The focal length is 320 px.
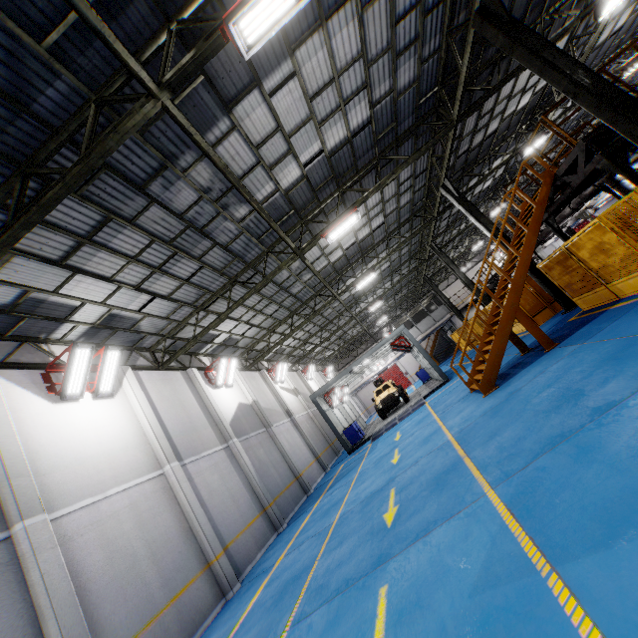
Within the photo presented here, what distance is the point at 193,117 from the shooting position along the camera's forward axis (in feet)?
23.6

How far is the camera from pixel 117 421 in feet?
32.6

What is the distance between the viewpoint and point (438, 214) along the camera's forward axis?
18.8 metres

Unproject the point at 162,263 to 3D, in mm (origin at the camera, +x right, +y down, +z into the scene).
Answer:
(-4963, -1760, 10148)

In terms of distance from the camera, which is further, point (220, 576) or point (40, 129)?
point (220, 576)

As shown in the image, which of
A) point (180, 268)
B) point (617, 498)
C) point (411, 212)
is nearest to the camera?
point (617, 498)

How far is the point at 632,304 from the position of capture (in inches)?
322

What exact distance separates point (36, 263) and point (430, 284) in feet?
94.2

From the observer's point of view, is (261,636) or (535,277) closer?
(261,636)

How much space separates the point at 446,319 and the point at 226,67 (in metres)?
33.6

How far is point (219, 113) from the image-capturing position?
24.5ft

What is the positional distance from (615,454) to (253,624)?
6839 mm

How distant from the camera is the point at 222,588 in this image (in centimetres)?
906

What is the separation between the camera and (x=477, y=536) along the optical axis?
389 centimetres

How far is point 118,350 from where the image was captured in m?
10.3

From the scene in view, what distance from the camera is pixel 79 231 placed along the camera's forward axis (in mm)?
7707

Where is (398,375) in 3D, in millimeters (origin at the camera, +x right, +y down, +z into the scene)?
(11785, 8376, 47438)

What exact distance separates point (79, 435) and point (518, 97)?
22.7 metres

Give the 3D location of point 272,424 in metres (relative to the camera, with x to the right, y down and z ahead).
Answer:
(-2.72, 6.18, 18.73)

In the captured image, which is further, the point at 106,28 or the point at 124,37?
the point at 124,37

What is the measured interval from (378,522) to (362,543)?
58 cm

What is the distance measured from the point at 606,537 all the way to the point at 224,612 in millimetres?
9188

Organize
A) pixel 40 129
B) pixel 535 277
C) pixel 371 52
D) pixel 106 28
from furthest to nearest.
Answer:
pixel 535 277
pixel 371 52
pixel 40 129
pixel 106 28
